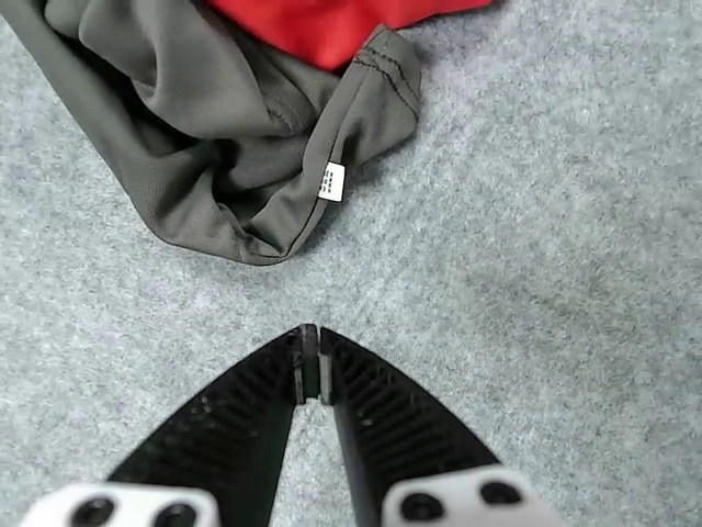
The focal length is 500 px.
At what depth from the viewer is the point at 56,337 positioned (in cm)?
25.3

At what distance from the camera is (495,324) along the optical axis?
234mm

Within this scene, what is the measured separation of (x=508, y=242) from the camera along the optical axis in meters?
0.231

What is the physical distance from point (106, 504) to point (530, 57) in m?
0.231

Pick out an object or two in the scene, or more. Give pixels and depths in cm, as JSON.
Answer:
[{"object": "red shirt", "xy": [330, 26], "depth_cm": 20.8}, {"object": "crumpled dark grey shirt", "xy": [210, 132], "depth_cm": 19.2}]

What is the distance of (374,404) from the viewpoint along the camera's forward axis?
0.102 meters

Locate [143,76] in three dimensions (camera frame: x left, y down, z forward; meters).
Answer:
(0.075, -0.070, 0.194)

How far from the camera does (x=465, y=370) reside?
0.773ft

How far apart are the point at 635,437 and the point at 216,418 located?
8.53 inches

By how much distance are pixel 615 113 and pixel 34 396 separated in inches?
12.31

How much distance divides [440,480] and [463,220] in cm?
16.7

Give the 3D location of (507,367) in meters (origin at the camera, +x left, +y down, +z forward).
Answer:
(-0.080, 0.052, 0.234)

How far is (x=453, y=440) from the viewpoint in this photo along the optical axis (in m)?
0.090

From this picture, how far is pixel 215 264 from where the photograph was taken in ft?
0.800

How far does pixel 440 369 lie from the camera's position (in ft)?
0.775
